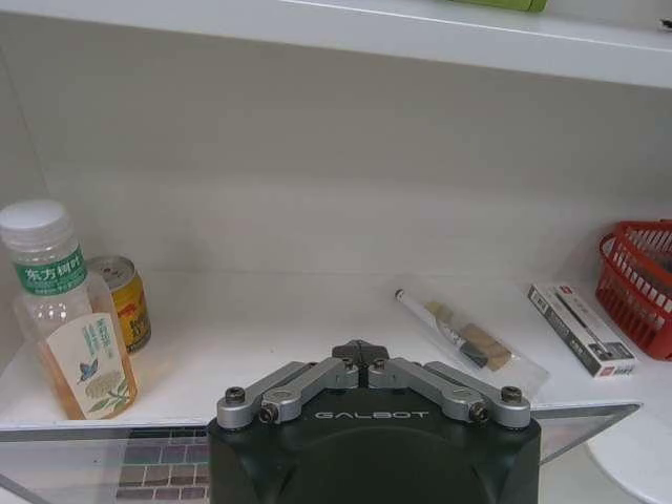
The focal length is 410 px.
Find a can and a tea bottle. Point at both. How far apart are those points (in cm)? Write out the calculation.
Can: at (127, 300), depth ≈ 37.4 cm
Tea bottle: at (57, 305), depth ≈ 27.5 cm
Gap across the image ≈ 0.8 cm
Depth gap = 37.4 - 27.5 = 9.9 cm
Straight-line distance = √(gap across the image² + depth gap²) = √(0.8² + 9.9²) = 9.9 cm
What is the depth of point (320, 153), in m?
0.459
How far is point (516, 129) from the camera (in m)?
0.465
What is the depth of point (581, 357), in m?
0.479
